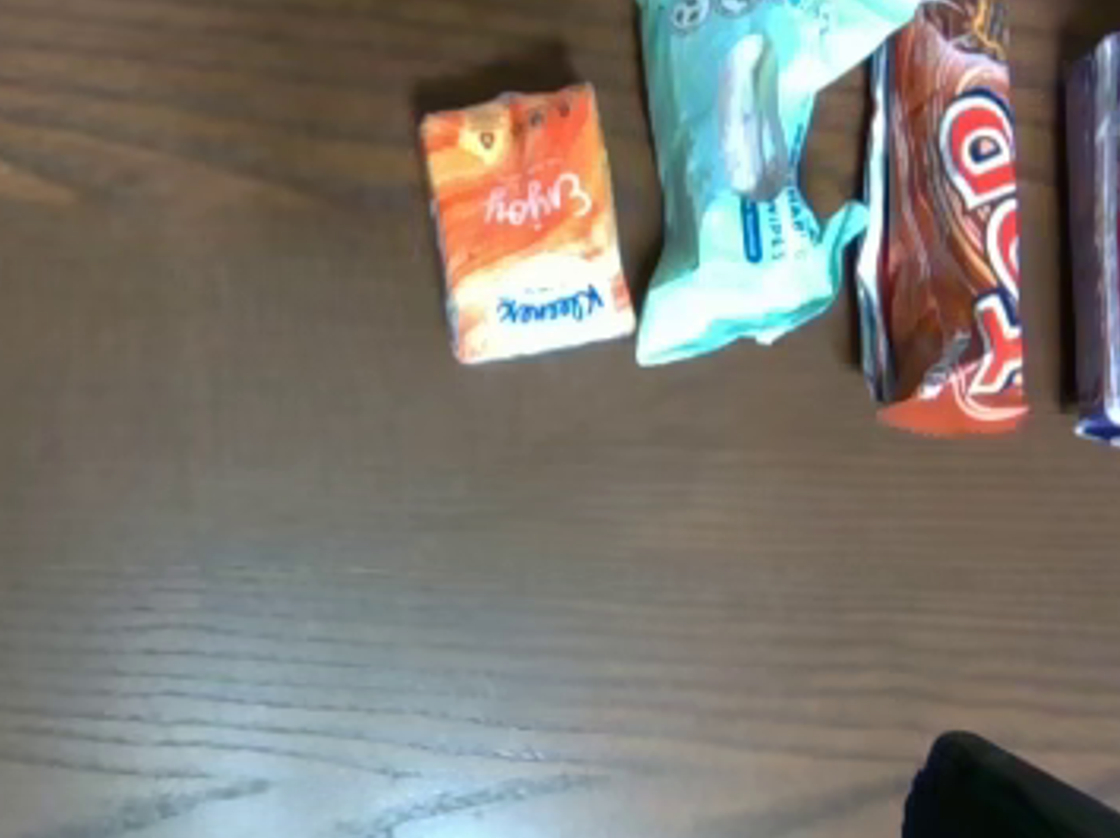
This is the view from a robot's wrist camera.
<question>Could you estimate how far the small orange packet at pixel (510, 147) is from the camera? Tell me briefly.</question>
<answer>Along the camera's viewing axis, the small orange packet at pixel (510, 147) is 295mm out.</answer>
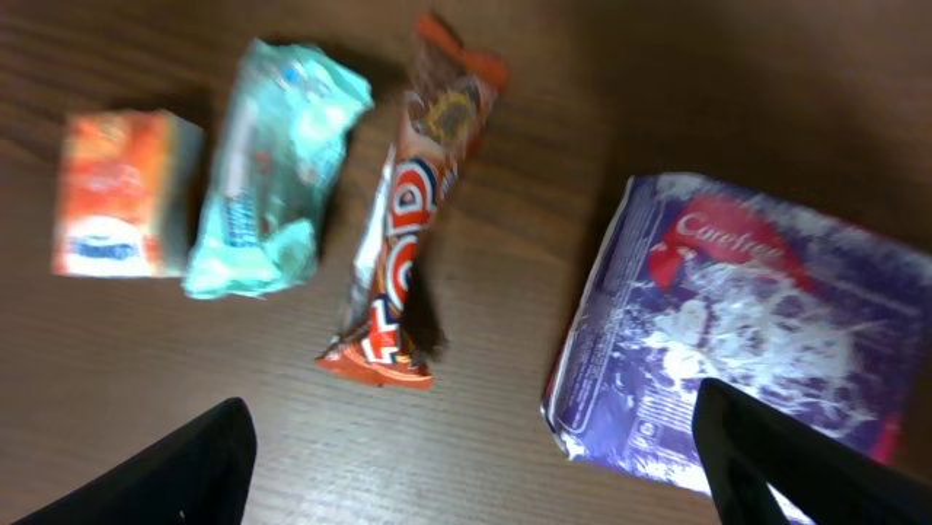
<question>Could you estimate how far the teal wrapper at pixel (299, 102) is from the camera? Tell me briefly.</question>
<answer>Along the camera's viewing axis, the teal wrapper at pixel (299, 102) is 197mm out.</answer>
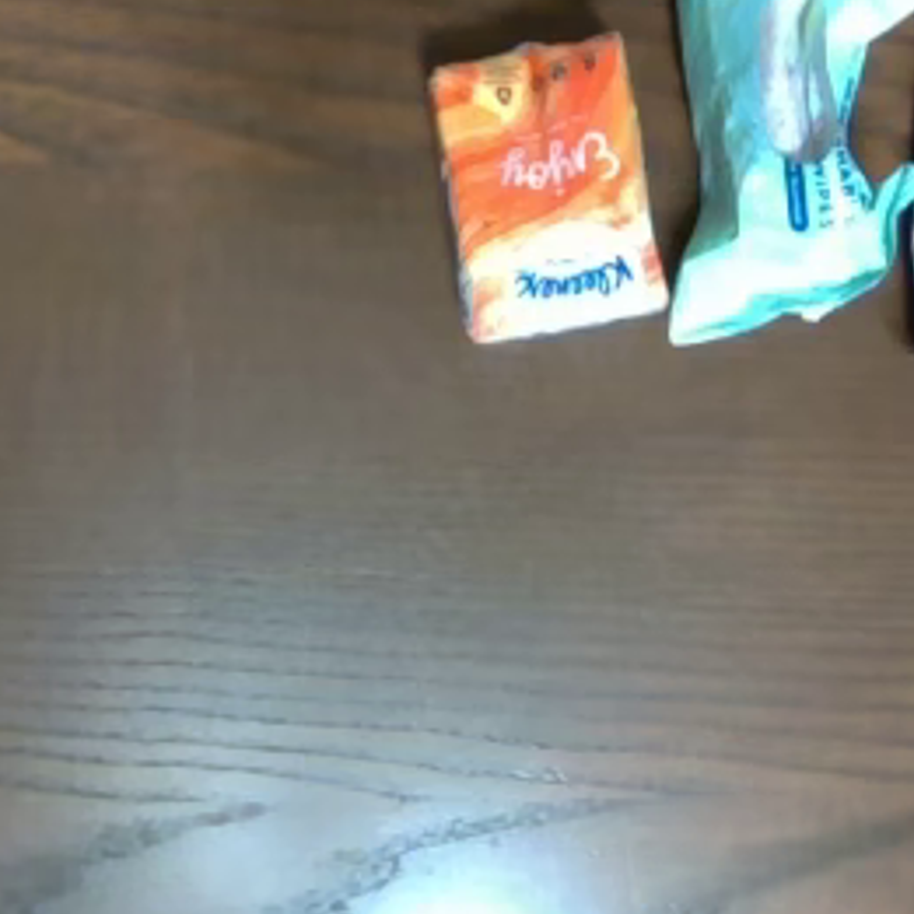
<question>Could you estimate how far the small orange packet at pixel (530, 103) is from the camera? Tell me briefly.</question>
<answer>Along the camera's viewing axis, the small orange packet at pixel (530, 103) is 295mm out.</answer>
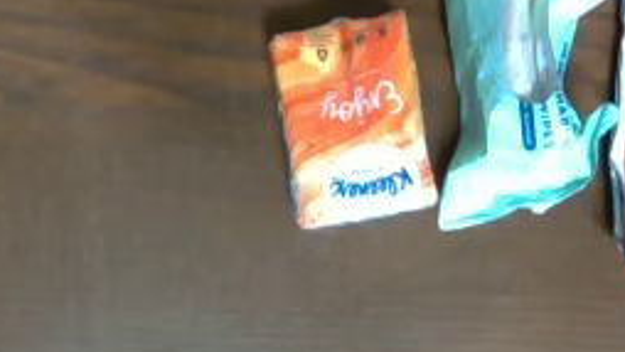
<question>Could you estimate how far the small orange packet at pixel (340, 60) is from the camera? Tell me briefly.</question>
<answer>Along the camera's viewing axis, the small orange packet at pixel (340, 60) is 295mm out.</answer>
